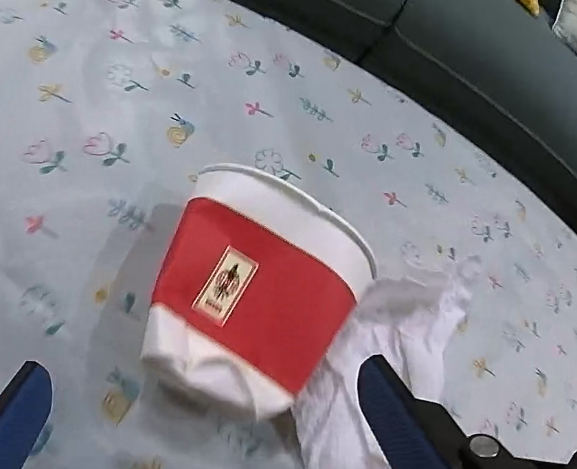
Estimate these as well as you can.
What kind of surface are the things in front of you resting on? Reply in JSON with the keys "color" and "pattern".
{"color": "white", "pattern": "small flowers and snails"}

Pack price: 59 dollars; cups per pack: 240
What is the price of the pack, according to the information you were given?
The pack's price is 59 dollars.

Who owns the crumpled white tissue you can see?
Can't tell from the photo

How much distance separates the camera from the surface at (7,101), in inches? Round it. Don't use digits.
seven inches

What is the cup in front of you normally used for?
Holding drinks

